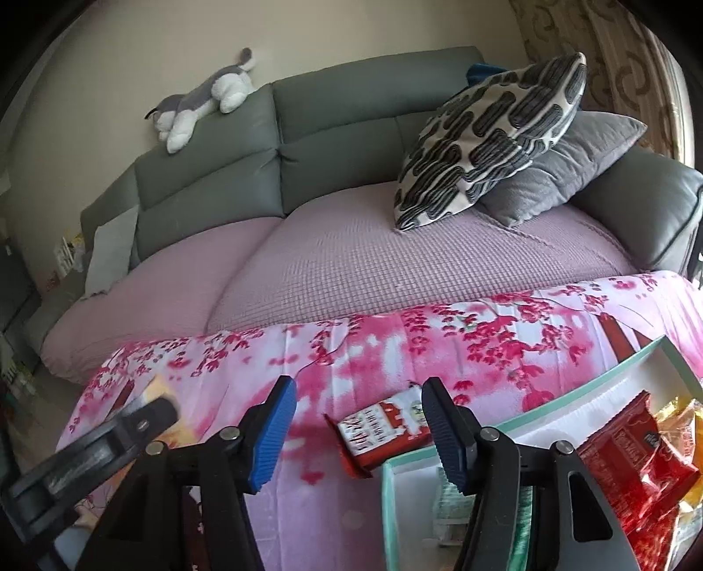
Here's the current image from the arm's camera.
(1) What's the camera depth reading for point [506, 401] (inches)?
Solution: Close to 6.9 inches.
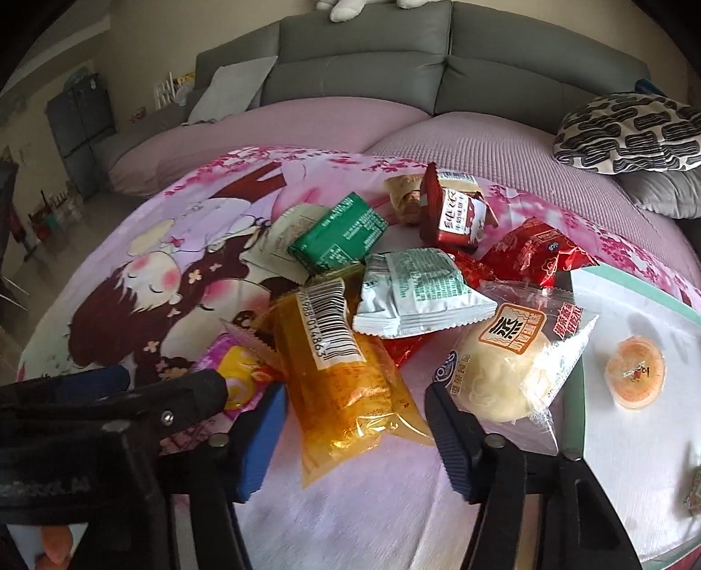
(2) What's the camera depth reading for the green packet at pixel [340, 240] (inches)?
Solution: Close to 7.5 inches.
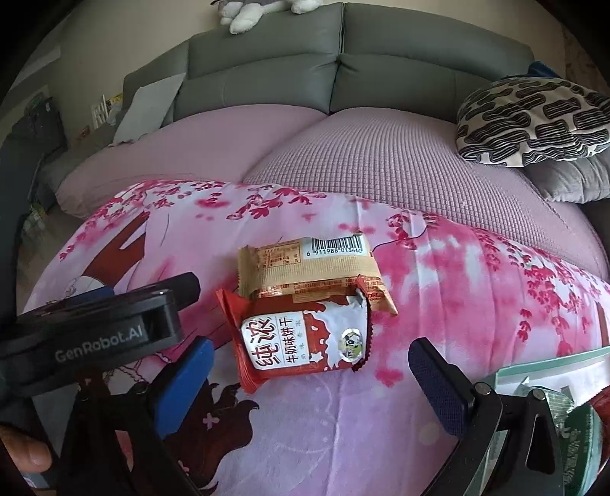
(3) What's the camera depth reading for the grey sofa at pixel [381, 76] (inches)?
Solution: Close to 20.9 inches.
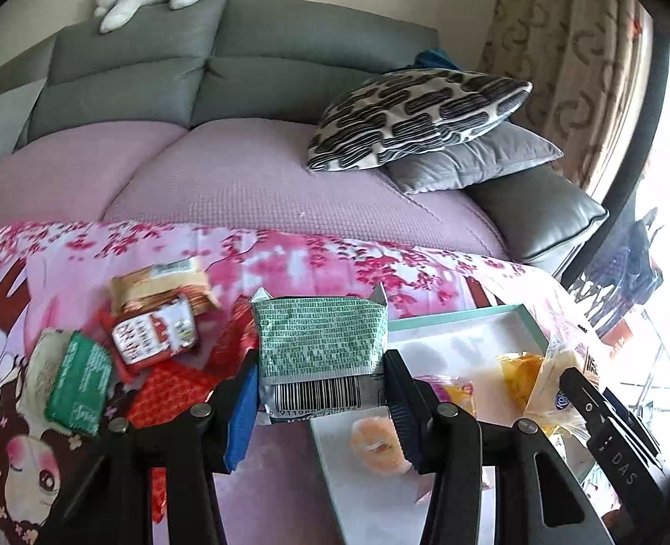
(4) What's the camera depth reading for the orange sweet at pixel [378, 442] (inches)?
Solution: Close to 6.2 inches.
